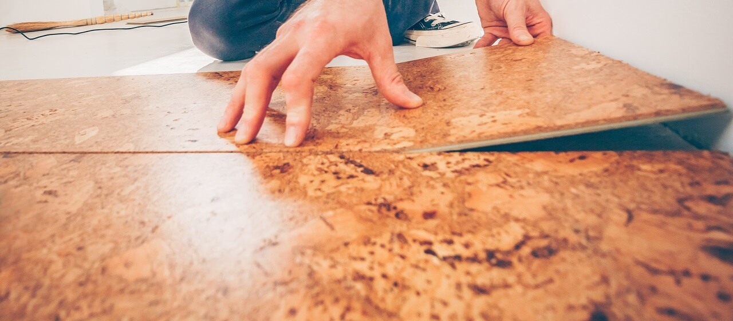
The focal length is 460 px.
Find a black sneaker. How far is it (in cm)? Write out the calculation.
Position in the image: (442, 32)
Endpoints: (405, 32), (480, 32)
Span in the image = 480 - 405 = 75 px
Actual span ≈ 15.0 cm
Distance = focal length * actual span / span in the image = 460 * 15.0 / 75 = 92.0 cm
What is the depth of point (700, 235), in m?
0.32
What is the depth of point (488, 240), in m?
0.33
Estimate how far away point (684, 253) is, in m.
0.31
